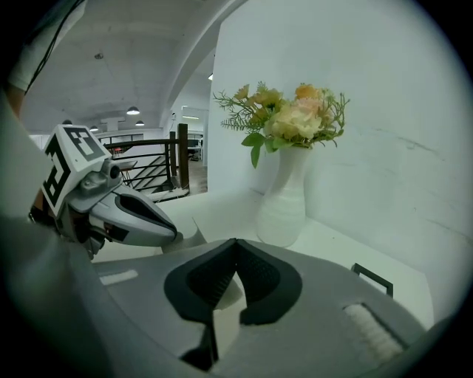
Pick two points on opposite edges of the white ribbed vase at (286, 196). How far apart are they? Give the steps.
Actual span ≈ 6.8 cm
Opposite edges: (266, 194), (304, 198)
Span in the image = sqrt((304 - 266)^2 + (198 - 194)^2) = 38 px
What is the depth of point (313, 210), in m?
0.304
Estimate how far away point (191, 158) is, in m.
4.913
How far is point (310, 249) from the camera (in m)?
0.198
